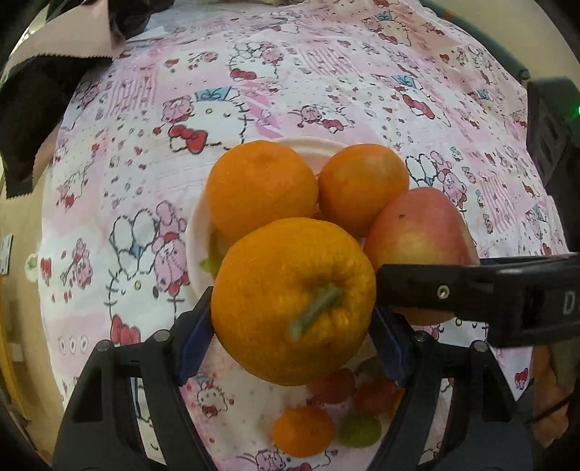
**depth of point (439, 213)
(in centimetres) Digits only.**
9.6

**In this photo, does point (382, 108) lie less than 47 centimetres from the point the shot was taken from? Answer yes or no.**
Yes

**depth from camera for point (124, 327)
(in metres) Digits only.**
0.133

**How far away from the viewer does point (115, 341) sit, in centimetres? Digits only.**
12.5

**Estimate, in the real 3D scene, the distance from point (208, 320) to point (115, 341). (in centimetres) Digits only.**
12.5

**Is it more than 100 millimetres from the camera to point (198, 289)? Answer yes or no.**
Yes

